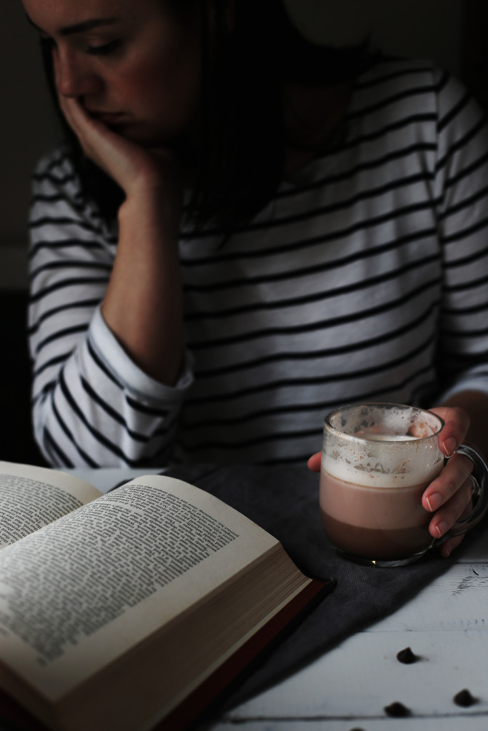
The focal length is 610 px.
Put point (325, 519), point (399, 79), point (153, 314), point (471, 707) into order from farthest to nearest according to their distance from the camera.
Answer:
1. point (399, 79)
2. point (153, 314)
3. point (325, 519)
4. point (471, 707)

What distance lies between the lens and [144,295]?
890mm

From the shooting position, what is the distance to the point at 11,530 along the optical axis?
0.57 meters

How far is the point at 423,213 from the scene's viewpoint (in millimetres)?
1036

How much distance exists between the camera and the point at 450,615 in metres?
0.52

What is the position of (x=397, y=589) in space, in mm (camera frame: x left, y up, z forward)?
(-136, -199, 543)

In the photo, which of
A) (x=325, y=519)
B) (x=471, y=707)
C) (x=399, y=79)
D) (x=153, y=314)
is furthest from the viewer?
(x=399, y=79)

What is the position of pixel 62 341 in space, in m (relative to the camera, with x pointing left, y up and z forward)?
(0.30, 0.04, 1.00)

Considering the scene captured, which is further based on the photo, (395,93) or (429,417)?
(395,93)

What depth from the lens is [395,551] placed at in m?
0.58

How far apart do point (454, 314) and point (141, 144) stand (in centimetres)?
61

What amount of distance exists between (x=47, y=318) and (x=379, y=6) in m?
1.10

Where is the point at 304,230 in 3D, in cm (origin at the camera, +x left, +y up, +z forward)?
(-10, 23, 104)

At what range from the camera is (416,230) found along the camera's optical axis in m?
1.04

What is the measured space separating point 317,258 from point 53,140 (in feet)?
2.69

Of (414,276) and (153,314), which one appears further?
(414,276)

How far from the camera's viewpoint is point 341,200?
104cm

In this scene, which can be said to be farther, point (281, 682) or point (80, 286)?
point (80, 286)

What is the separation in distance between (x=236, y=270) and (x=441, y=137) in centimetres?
40

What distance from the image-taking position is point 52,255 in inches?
41.7

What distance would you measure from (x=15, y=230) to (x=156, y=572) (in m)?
1.30

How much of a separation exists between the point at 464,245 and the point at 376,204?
0.16 m

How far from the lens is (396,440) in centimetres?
60
